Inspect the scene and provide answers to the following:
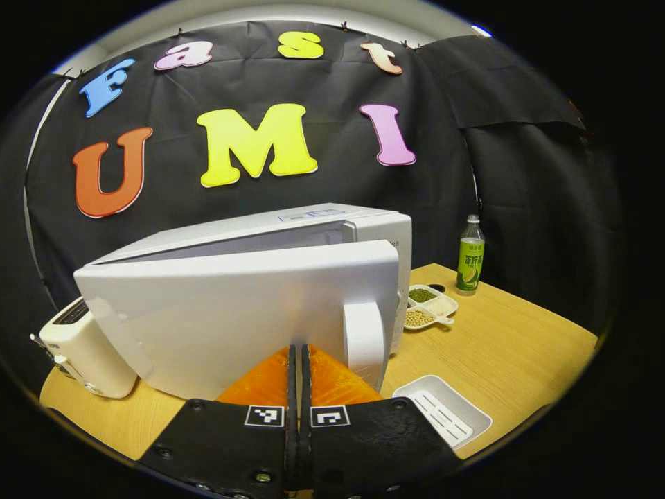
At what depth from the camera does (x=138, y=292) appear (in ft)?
0.376

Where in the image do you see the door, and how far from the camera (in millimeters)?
[237, 312], 129 millimeters

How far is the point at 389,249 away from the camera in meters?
0.135

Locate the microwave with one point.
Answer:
(306, 225)

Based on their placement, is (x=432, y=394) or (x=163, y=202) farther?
(x=163, y=202)

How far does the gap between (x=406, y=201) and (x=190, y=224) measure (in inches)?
27.08

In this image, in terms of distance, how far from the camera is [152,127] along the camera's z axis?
1.270 feet

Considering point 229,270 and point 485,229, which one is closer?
point 229,270

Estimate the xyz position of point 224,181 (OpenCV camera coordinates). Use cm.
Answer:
(-29.5, -21.7, 53.4)

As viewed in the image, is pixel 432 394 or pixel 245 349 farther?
pixel 432 394

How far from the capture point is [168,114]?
0.402 m

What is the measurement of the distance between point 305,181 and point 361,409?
2.107 ft

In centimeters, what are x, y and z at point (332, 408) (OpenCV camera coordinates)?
(0.3, 7.1, 6.6)

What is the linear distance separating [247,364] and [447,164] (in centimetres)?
89.7

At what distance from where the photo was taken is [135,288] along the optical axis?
0.372 ft

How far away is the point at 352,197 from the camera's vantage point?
26.42 inches

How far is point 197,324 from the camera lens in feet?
0.425

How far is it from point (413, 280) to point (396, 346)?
324 millimetres

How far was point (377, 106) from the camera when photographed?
64.7cm
